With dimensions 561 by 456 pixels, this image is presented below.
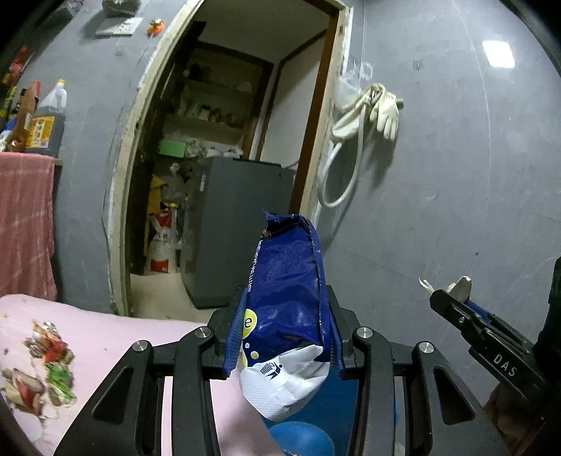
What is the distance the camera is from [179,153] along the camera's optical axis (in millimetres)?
1499

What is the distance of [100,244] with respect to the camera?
1.645 ft

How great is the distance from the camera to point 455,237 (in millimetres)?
467

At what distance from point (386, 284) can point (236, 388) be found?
61.7cm

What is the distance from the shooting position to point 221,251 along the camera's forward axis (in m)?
1.11

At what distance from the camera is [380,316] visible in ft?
2.17

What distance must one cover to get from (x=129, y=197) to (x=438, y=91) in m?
1.13

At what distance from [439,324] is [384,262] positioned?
0.963 feet

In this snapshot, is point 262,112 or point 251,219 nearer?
point 251,219

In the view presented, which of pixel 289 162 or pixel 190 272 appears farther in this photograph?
pixel 289 162

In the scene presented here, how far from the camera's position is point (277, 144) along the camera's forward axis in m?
1.53

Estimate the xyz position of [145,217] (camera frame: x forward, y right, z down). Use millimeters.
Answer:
(1262, -935, -131)

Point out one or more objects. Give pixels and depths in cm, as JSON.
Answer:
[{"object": "grey cabinet", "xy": [238, 228], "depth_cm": 112.6}, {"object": "pink table", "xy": [116, 337], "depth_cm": 20.9}]

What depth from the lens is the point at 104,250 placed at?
51.5cm

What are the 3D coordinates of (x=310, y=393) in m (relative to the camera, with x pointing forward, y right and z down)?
(0.075, 0.012, 0.068)

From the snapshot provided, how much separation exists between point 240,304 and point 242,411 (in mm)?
170

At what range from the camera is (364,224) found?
773 millimetres
